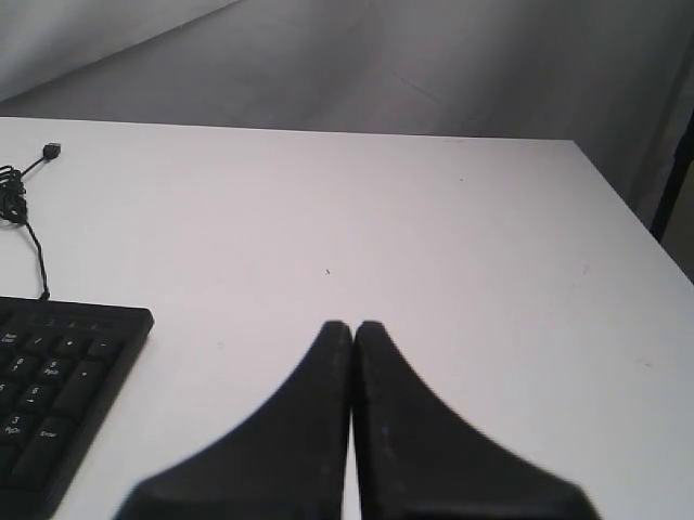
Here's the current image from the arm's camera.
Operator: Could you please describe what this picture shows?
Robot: A dark two-fingered gripper points over a mostly bare white table, with part of a black keyboard and a bundled black cable at the left and a grey surface behind.
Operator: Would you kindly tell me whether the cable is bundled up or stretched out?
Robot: Part of the cable is bundled up in loops, with a short length running out at each end.
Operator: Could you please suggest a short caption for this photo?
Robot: Gripper above a nearly empty table
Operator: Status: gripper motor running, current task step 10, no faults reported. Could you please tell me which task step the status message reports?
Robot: Step 10
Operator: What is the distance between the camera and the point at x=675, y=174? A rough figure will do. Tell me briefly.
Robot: The point at x=675, y=174 sits 87 cm from the camera.
